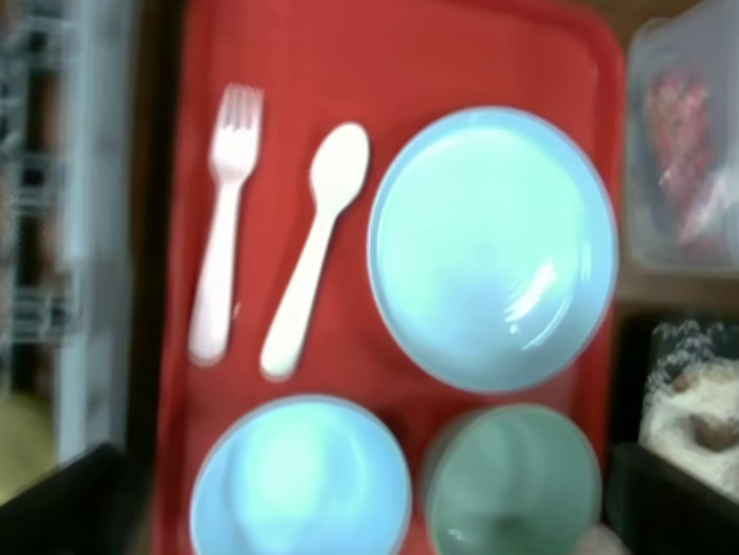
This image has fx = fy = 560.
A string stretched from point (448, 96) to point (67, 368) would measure 276mm.
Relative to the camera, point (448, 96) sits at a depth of 368mm.
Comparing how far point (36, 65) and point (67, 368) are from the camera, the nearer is point (67, 368).
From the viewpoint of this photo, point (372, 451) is 332mm away.
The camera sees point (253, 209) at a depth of 332mm.
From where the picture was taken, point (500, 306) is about 381mm away.
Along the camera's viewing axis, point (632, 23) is 411mm out.
